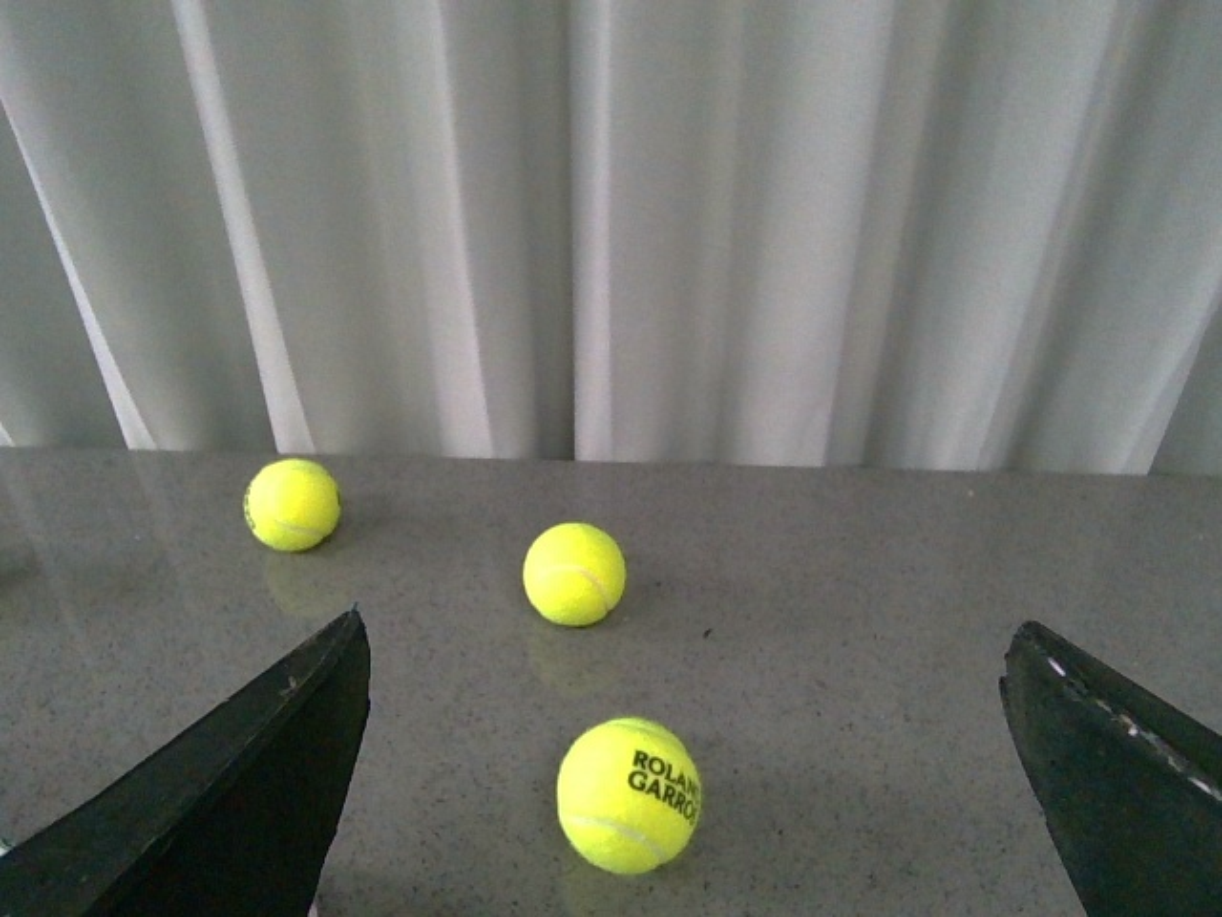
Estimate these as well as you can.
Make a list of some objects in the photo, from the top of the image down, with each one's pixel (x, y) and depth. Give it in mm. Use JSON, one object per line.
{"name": "white curtain", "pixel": [907, 234], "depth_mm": 636}
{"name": "yellow tennis ball", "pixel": [291, 505], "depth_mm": 548}
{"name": "yellow tennis ball", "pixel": [573, 574], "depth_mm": 479}
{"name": "yellow tennis ball", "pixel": [631, 791], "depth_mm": 332}

